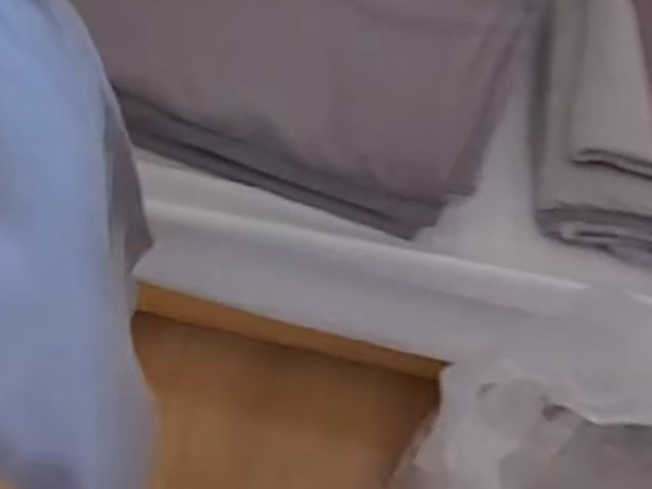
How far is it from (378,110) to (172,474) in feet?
1.159

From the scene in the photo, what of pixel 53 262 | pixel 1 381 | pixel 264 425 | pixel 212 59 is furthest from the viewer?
pixel 264 425

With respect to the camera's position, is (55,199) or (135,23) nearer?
(55,199)

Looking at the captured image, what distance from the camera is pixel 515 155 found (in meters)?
0.605

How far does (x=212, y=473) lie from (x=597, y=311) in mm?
354

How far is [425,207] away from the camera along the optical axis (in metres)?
0.553

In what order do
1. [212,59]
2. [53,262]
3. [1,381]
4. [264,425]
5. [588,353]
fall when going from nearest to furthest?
[1,381] → [53,262] → [588,353] → [212,59] → [264,425]

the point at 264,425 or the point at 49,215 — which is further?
the point at 264,425

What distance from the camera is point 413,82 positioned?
0.542 m

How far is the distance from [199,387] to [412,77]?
1.102 feet

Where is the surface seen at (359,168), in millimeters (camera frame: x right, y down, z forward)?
(19, -44, 543)

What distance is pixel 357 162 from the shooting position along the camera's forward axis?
0.542 meters

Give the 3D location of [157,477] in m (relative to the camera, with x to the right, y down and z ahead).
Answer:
(-0.133, 0.185, 0.721)

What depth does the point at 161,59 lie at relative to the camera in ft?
1.848

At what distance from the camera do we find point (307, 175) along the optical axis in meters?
0.556

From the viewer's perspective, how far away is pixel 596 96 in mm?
567

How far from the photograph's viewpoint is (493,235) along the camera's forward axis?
58.6cm

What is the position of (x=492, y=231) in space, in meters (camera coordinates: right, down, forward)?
(0.102, -0.009, 0.588)

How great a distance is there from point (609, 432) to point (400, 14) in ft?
0.914

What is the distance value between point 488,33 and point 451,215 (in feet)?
0.372

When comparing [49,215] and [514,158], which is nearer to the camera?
[49,215]

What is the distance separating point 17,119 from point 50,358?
76 mm

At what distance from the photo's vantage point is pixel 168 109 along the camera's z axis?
1.849 ft
